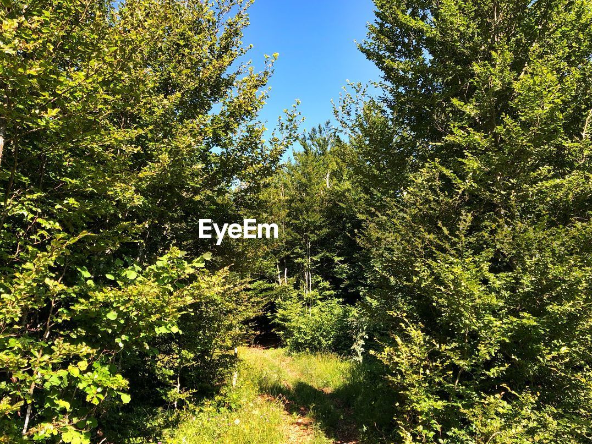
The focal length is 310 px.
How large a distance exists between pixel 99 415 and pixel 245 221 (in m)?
4.88

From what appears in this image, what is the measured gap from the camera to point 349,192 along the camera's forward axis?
73.1 feet

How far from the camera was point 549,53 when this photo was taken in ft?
20.9

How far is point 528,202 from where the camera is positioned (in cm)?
585

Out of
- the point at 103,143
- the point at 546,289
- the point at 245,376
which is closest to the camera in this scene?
the point at 103,143

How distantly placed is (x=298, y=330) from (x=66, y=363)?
14575mm

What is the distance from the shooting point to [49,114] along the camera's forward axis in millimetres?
2524

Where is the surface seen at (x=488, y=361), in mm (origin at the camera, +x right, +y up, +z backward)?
(3426, -2490, -5545)

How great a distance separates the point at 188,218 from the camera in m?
7.44

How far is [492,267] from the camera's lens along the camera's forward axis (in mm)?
6254

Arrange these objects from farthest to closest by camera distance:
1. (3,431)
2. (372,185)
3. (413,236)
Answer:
1. (372,185)
2. (413,236)
3. (3,431)

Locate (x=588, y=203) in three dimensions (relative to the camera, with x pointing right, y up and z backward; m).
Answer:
(5.58, 0.35, -6.08)

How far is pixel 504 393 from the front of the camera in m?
5.15

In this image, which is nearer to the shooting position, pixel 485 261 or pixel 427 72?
pixel 485 261

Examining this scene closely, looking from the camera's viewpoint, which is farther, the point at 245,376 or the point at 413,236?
the point at 245,376

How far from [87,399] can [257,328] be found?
2268 cm

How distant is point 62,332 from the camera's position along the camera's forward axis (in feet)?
10.5

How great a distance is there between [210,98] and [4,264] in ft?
20.0

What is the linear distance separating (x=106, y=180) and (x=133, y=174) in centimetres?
133

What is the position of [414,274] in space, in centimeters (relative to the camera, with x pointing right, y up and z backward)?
(236, -105, -620)

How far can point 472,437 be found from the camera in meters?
4.79

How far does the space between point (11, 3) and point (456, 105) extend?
6.80m

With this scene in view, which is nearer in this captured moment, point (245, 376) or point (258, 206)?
point (258, 206)
